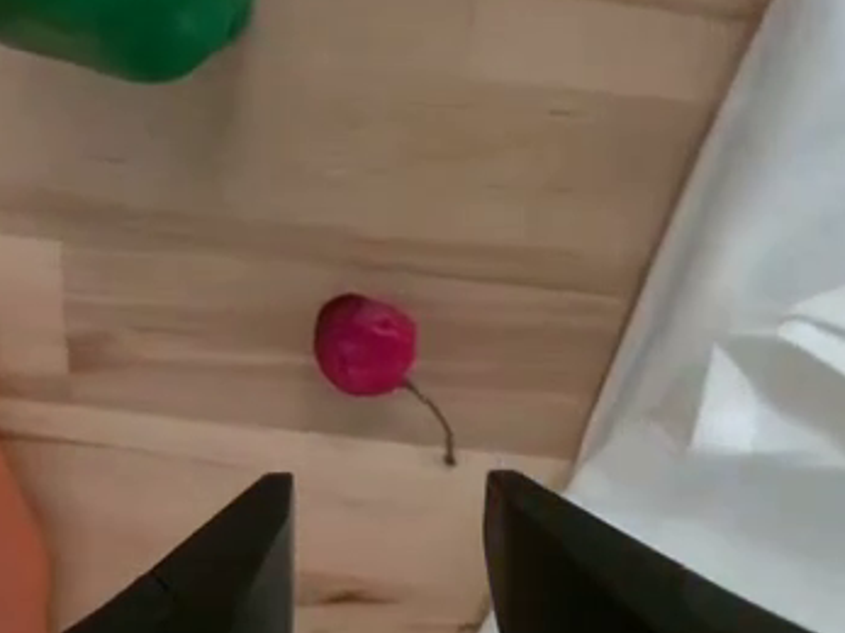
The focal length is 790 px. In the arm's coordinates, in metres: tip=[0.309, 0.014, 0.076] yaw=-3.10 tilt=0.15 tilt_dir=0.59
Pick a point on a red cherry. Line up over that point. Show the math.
Red cherry: at (366, 332)
Going straight down, the gripper lands at: (418, 295)
Offset right in the image ≈ -0.011 m
Offset up in the image ≈ -0.004 m
Image right, in the arm's axes = (cos(yaw), sin(yaw)) = (cos(-3.10), sin(-3.10)) = (-0.999, -0.042)
Image up, in the arm's axes = (-sin(yaw), cos(yaw)) = (0.042, -0.999)
Move = offset right × image right + offset up × image up = -0.011 × (-0.999, -0.042) + (-0.004) × (0.042, -0.999) = (0.011, 0.004) m
Target = tip + move = (0.309, 0.014) + (0.011, 0.004) = (0.320, 0.018) m
Length of the move = √(0.011² + 0.004²) = 0.012 m
Already lined up (within 0.02 m)? 0.012 < 0.02, so yes
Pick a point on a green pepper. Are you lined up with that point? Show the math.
Green pepper: at (122, 1)
Going straight down, the gripper lands at: (418, 295)
Offset right in the image ≈ -0.048 m
Offset up in the image ≈ 0.063 m
Image right, in the arm's axes = (cos(yaw), sin(yaw)) = (cos(-3.10), sin(-3.10)) = (-0.999, -0.042)
Image up, in the arm's axes = (-sin(yaw), cos(yaw)) = (0.042, -0.999)
Move = offset right × image right + offset up × image up = -0.048 × (-0.999, -0.042) + 0.063 × (0.042, -0.999) = (0.051, -0.061) m
Target = tip + move = (0.309, 0.014) + (0.051, -0.061) = (0.360, -0.047) m
Length of the move = √(0.051² + (-0.061)²) = 0.080 m
Lined up (within 0.02 m)? 0.080 ≥ 0.02, so no
